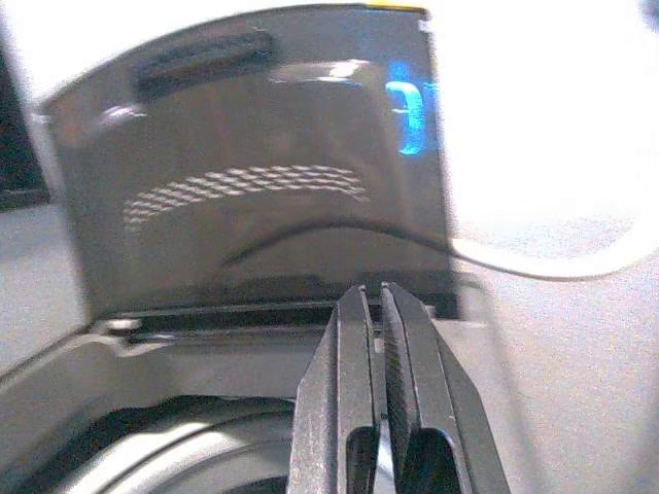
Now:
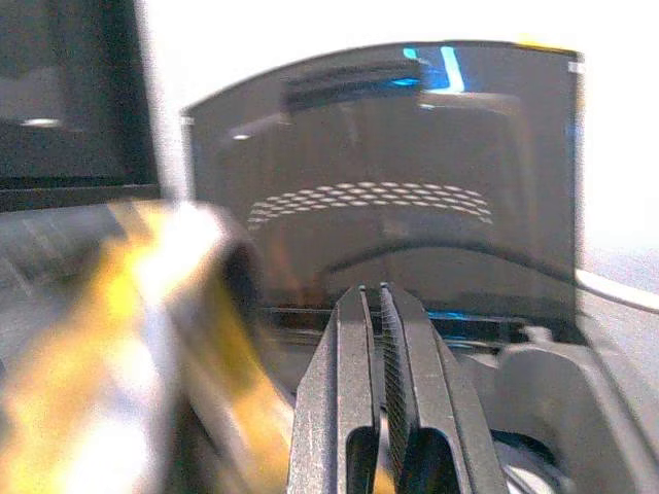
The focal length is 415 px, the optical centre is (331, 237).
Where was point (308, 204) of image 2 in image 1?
[184, 198]
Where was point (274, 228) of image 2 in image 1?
[157, 227]
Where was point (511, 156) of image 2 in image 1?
[375, 130]
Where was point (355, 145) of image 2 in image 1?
[222, 132]
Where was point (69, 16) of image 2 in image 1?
out of view
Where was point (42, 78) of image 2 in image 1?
out of view
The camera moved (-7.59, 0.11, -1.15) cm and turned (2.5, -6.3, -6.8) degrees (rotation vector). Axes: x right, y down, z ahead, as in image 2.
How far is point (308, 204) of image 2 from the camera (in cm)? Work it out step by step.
Match in image 1: (184, 198)
Lens distortion: small
Without the rotation = (184, 198) rotated by (-2.5, 6.3, 6.8) degrees = (238, 203)
Parallax in x = 238 - 308 = -70 px
Pixels from centre = 238 - 331 = -93 px
Depth = (focal length * move right - pixels from centre * move ahead) / parallax = (415 * (-7.59) - (-93) * (-1.15)) / (-70) = (-3149.85 - 106.95) / (-70) = -3256.8 / (-70) = 46.5 cm
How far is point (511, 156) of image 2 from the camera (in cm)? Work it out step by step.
Match in image 1: (375, 130)
Lens distortion: small
Without the rotation = (375, 130) rotated by (-2.5, 6.3, 6.8) degrees = (433, 156)
Parallax in x = 433 - 511 = -78 px
Pixels from centre = 433 - 331 = 102 px
Depth = (focal length * move right - pixels from centre * move ahead) / parallax = (415 * (-7.59) - 102 * (-1.15)) / (-78) = (-3149.85 - (-117.3)) / (-78) = -3032.55 / (-78) = 38.9 cm
